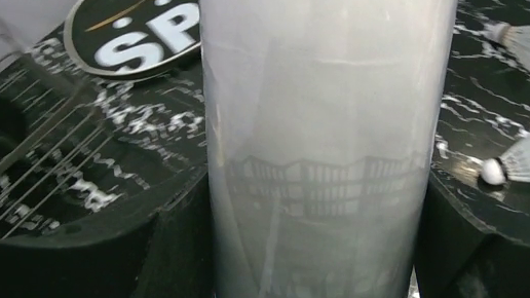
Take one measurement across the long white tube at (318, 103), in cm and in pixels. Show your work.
Actual span ≈ 5.6 cm
Endpoints: (206, 103), (439, 103)
Span in pixels = 439 - 206 = 233 px
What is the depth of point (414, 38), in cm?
8.4
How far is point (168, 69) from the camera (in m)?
0.567
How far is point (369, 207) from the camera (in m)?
0.092
